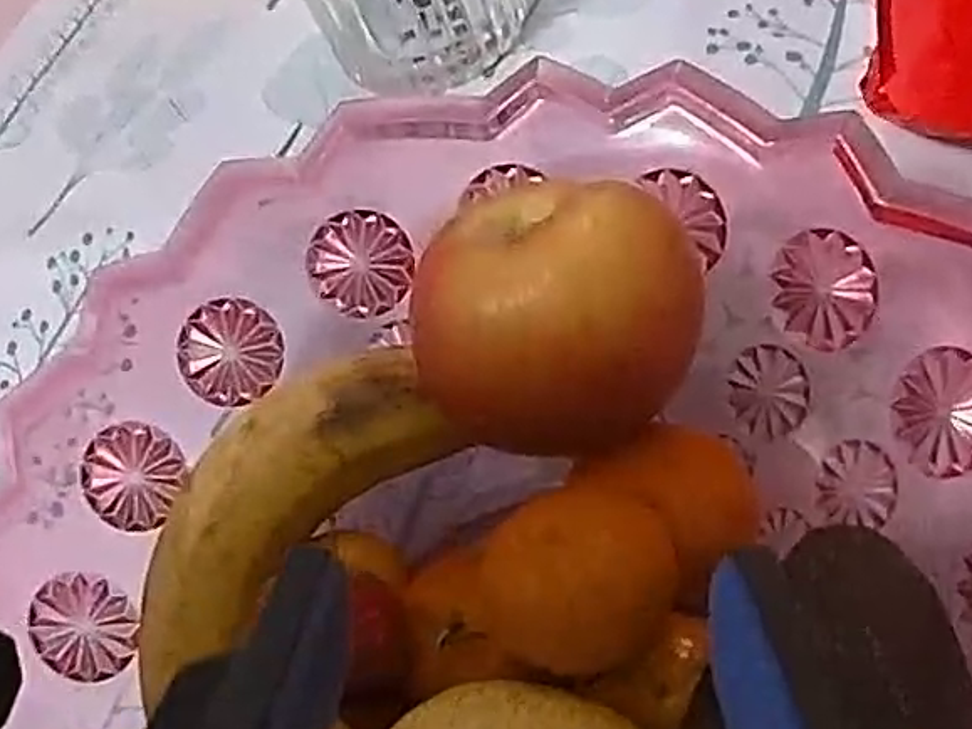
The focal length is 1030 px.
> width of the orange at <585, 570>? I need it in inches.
Approximately 1.5 inches.
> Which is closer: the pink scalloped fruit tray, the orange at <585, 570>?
The orange.
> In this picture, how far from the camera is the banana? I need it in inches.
Approximately 9.7 inches.
